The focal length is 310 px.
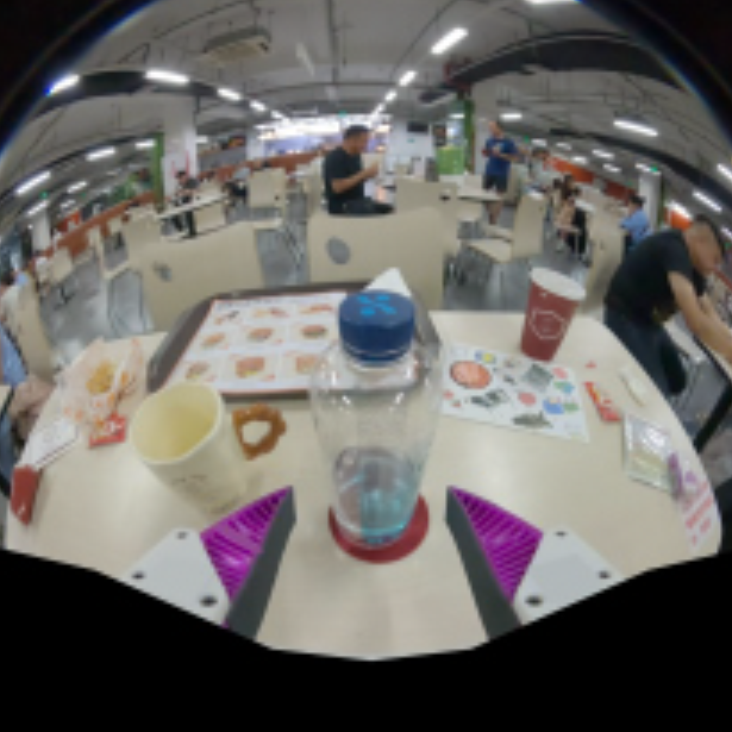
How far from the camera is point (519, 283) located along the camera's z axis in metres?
2.539

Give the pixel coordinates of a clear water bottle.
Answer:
(376, 415)

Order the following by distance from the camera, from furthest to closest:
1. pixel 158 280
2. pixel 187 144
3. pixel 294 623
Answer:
pixel 187 144
pixel 158 280
pixel 294 623

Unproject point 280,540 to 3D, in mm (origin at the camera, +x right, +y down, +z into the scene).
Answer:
(-36, 71, 110)

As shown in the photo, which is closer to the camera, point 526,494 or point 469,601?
point 469,601

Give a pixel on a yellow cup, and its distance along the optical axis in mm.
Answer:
(183, 433), 255 mm

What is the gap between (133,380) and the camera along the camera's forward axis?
1.196ft

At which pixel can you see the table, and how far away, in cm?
(401, 587), 20.0 cm

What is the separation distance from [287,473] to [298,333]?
0.746ft

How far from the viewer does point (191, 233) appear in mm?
2277

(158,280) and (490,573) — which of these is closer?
(490,573)

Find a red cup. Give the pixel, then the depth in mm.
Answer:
(551,316), 368 mm

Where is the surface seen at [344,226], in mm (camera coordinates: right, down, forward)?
(-47, -301, 626)

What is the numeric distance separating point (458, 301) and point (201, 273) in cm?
191.1

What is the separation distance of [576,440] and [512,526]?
0.285m

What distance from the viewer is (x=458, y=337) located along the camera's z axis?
459 mm

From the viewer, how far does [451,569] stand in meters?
0.209

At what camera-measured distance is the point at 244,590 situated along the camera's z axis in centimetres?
6.7

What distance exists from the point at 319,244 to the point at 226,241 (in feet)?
0.770

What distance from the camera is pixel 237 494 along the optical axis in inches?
9.95

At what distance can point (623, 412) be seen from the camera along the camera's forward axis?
330 mm
